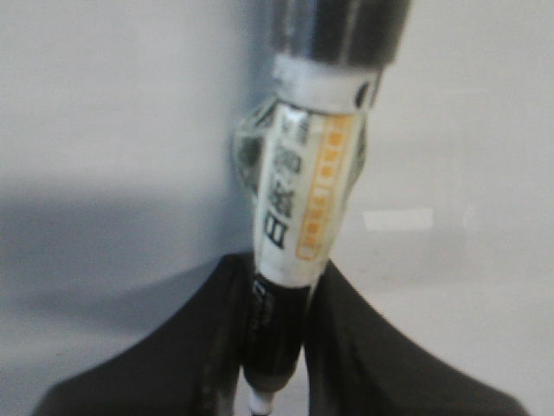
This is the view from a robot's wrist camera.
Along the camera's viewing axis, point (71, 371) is 14.5 centimetres out.
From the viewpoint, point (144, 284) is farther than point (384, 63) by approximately 5.1 centimetres.
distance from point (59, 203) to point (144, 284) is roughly 3.4 centimetres
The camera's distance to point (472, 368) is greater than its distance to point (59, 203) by 4.9 centimetres.
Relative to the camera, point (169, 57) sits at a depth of 9.2 centimetres.
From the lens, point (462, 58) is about 10.0 centimetres away.
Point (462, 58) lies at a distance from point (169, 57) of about 6.7 centimetres.
